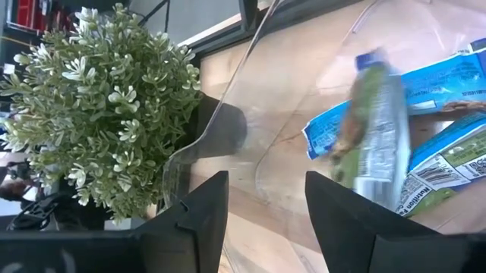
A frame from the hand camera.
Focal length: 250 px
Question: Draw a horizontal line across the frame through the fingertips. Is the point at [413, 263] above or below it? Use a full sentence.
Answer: In the frame, the point at [413, 263] is below the fingertips.

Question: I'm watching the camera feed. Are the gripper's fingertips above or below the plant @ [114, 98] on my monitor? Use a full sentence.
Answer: The gripper's fingertips appear below the plant @ [114, 98] in the image.

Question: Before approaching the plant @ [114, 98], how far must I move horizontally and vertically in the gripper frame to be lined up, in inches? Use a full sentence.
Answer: The alignment correction needed for the plant @ [114, 98] in the tool frame is 4.0 inches to the left and 0.8 inches up.

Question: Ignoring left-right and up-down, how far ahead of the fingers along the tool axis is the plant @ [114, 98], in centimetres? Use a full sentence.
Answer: Measured along the approach axis, the fingertips are short of the plant @ [114, 98] by 7.5 centimetres.

